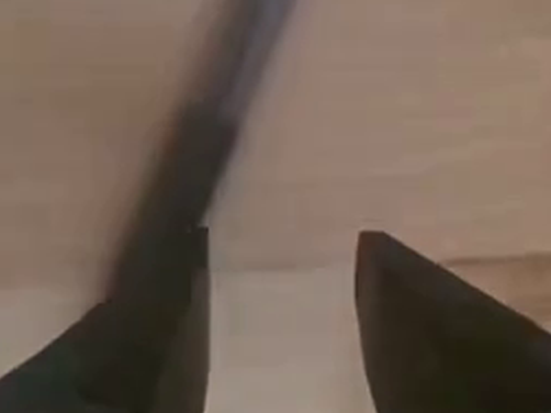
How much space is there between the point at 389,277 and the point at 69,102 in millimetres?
65

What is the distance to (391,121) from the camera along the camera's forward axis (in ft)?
0.502

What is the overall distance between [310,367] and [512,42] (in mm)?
85

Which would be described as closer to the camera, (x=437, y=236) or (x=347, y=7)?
(x=347, y=7)

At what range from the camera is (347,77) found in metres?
0.146

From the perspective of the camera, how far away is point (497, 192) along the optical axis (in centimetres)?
17.0

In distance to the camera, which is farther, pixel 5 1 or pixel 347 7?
pixel 347 7

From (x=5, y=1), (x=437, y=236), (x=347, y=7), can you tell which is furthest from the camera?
(x=437, y=236)

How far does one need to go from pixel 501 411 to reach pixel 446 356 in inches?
0.44

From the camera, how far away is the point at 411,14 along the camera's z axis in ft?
0.486

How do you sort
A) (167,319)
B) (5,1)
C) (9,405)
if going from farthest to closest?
(5,1), (167,319), (9,405)

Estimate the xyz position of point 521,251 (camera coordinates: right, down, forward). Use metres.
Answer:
(0.059, 0.010, 0.177)

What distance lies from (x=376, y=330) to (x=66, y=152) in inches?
2.47

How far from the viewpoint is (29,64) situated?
0.392ft

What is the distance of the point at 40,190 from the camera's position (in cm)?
12.6

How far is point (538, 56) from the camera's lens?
16.5cm

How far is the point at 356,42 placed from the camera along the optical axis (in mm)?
145

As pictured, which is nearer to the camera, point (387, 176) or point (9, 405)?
point (9, 405)

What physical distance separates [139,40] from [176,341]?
0.242ft

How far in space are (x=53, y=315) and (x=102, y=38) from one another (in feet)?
0.171

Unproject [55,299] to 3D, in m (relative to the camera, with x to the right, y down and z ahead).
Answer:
(-0.041, 0.017, 0.133)

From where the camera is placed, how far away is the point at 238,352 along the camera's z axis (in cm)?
15.2

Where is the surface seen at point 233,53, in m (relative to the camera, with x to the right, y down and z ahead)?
(-0.008, -0.029, 0.134)
